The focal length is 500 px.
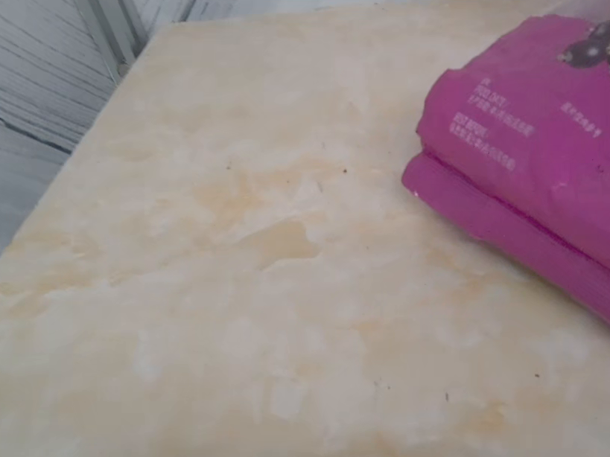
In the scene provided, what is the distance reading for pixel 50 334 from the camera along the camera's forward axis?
0.21 meters

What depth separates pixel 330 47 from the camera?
1.073 feet

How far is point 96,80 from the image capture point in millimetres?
436

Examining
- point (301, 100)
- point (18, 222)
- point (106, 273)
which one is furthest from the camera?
point (18, 222)

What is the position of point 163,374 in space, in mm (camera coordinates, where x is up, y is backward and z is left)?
(-53, -186, 53)

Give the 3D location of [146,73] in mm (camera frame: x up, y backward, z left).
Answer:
(94, -352, 105)

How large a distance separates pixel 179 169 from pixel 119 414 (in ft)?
0.43

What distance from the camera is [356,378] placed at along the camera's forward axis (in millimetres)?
170

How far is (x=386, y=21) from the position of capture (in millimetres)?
336

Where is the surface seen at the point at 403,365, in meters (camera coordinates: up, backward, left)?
(-0.046, -0.170, -0.035)

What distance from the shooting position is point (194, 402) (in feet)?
0.58

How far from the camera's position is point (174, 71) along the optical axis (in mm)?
346

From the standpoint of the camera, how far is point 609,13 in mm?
183

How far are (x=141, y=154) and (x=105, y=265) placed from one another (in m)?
0.08

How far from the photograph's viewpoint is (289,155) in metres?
0.26

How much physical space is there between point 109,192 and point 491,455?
0.22 metres

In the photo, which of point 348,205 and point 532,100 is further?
point 348,205

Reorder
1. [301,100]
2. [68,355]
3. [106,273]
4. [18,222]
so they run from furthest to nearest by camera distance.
[18,222] → [301,100] → [106,273] → [68,355]

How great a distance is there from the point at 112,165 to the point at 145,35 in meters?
0.20

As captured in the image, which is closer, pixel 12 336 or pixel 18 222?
pixel 12 336

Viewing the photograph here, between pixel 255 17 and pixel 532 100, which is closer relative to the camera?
pixel 532 100

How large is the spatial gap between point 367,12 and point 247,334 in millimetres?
243

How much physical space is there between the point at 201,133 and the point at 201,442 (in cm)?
17.3
